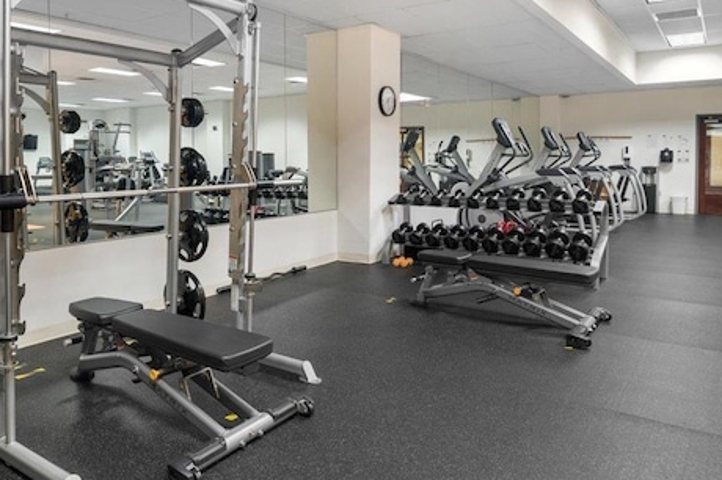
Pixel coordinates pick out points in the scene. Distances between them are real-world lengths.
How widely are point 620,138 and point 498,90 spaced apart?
284cm

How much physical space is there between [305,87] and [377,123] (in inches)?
34.3

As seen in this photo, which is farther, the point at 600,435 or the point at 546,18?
the point at 546,18

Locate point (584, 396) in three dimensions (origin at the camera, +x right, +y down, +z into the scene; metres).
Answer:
(0.98, 0.69, 2.68)

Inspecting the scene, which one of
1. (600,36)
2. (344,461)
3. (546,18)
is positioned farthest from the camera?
(600,36)

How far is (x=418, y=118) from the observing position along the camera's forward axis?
31.2 feet

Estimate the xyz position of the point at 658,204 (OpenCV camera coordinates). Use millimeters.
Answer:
(5492, -641, 11492)

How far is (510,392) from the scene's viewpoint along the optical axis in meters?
2.71

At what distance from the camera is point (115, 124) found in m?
4.37

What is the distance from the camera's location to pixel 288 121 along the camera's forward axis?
6.15m

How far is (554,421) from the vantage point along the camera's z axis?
2402mm

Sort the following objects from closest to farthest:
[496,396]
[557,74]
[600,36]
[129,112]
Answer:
[496,396] → [129,112] → [600,36] → [557,74]

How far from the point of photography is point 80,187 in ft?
13.4

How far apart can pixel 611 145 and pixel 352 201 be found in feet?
25.2

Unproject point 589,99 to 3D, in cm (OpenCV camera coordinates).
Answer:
(440, -270, 1202)

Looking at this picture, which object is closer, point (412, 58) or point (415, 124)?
point (412, 58)

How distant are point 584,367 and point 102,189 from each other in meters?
3.43

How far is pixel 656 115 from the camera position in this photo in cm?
1138

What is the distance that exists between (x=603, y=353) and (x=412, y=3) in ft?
10.5

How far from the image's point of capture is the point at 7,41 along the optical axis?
68.9 inches

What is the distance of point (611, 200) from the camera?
660 centimetres

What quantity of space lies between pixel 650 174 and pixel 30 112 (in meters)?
10.7

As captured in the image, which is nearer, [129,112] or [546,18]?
[129,112]
